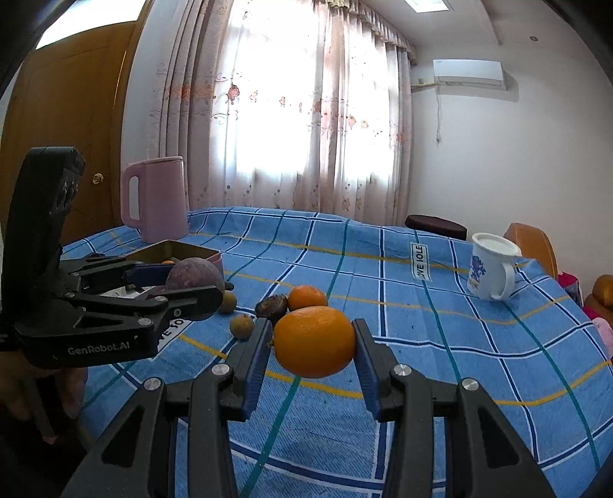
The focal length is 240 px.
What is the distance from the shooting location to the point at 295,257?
0.449m

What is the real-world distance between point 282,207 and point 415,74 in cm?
230.9

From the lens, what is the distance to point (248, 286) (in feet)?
1.092

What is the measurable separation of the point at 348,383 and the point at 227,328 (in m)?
0.142

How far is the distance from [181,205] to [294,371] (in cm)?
57.4

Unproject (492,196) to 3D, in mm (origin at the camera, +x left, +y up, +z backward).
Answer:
(-1808, 661, -1730)

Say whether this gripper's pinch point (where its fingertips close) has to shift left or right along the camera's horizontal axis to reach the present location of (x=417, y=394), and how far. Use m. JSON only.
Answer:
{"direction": "right", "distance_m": 0.033}

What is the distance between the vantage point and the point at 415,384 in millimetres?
64

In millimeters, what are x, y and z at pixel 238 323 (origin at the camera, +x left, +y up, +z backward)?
(72, -61, -228)

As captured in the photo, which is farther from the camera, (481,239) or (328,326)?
(481,239)

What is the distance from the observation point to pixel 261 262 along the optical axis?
41.3cm

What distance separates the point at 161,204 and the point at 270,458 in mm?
569

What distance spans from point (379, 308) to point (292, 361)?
0.720 feet

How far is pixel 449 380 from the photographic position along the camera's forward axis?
0.168 m

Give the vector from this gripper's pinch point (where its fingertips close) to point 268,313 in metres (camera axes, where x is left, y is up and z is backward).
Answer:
(0.044, -0.017, -0.115)

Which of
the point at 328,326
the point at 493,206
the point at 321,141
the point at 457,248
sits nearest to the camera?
the point at 328,326

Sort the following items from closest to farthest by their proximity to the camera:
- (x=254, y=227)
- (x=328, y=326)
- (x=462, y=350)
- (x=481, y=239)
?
(x=328, y=326) < (x=462, y=350) < (x=481, y=239) < (x=254, y=227)

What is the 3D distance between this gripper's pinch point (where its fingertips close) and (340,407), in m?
0.084

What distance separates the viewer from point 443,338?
23.0cm

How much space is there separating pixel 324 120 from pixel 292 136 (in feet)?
0.856

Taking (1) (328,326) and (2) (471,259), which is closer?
(1) (328,326)

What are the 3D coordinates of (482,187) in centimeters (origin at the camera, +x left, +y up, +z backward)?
(-173.0, 76.0, -178.8)

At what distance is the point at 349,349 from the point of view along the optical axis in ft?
0.323

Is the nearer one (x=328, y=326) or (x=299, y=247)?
(x=328, y=326)

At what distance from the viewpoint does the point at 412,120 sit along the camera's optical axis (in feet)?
6.746

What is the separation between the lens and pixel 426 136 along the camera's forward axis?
206.7cm

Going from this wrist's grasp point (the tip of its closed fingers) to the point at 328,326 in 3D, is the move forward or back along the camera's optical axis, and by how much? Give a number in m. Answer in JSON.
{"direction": "back", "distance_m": 0.031}
